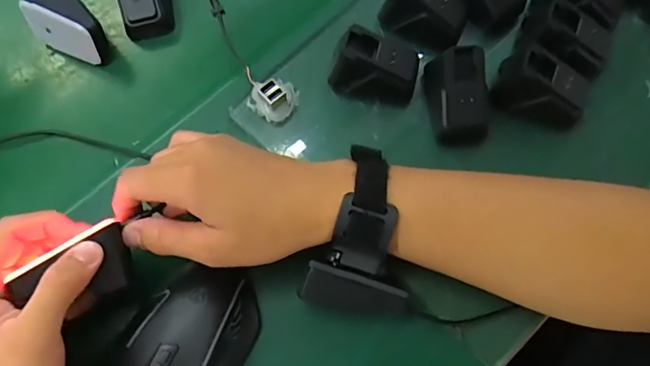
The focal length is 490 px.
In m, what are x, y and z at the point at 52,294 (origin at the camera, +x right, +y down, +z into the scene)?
(-0.148, 0.061, 0.266)

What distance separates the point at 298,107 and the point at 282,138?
0.029m

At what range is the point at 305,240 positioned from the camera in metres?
0.306

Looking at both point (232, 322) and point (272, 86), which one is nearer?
point (232, 322)

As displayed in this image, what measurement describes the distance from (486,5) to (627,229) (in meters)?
0.204

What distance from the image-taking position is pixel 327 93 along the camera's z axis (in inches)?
15.47

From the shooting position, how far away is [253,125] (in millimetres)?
383

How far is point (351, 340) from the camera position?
33.2 centimetres

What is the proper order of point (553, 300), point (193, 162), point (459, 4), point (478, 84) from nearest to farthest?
point (193, 162)
point (553, 300)
point (478, 84)
point (459, 4)

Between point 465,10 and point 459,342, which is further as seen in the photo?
point 465,10

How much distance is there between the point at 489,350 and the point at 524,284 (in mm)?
52

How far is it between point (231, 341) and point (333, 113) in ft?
0.609

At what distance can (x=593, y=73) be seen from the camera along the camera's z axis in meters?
0.373

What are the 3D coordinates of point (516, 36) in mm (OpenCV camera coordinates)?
(160, -123, 408)

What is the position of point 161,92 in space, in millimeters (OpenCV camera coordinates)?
(-140, -78, 421)

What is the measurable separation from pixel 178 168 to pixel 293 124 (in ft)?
0.401

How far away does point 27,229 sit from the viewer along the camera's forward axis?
0.294 m

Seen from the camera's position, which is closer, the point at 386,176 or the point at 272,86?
the point at 386,176

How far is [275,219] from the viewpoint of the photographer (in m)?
0.296

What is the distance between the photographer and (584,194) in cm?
30.2

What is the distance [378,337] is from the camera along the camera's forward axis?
33.1cm

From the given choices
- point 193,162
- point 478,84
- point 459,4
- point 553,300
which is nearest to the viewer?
point 193,162

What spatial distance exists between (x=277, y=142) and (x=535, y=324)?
22.3 cm
